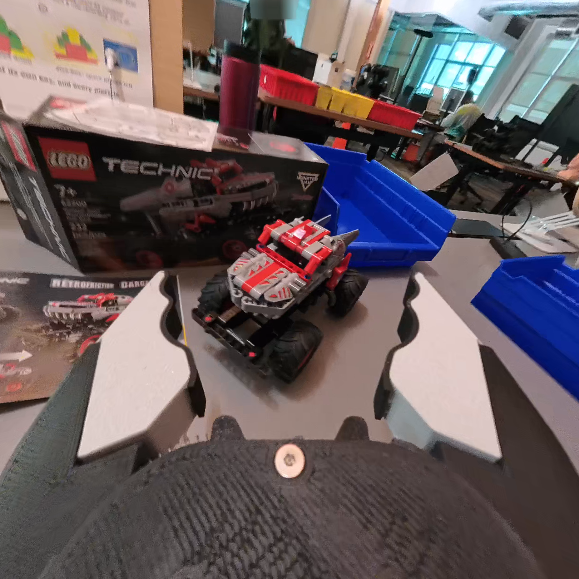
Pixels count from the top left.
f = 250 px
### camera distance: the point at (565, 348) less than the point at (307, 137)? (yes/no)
Yes

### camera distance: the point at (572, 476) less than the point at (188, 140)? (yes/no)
Yes

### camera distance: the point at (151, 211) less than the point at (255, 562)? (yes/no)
No

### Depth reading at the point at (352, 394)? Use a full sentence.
Seen from the camera, the point at (352, 394) lies at a depth of 9.5 inches.

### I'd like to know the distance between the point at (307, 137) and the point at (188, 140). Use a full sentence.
The actual distance between the point at (307, 137) and the point at (188, 140) is close to 77.8 inches.

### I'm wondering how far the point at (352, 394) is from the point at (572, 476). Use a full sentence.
Measured point to point, the point at (572, 476) and the point at (352, 394) are 7.9 inches apart.

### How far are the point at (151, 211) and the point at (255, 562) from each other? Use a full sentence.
Going straight from the point at (151, 211) to the point at (255, 562) covers 10.9 inches.

